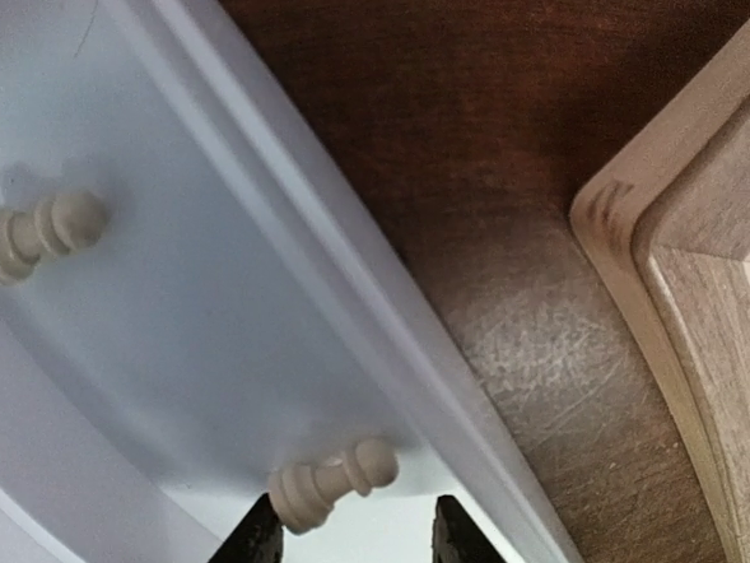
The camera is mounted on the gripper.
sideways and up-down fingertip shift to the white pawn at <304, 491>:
left by 1.2 cm, up by 0.9 cm
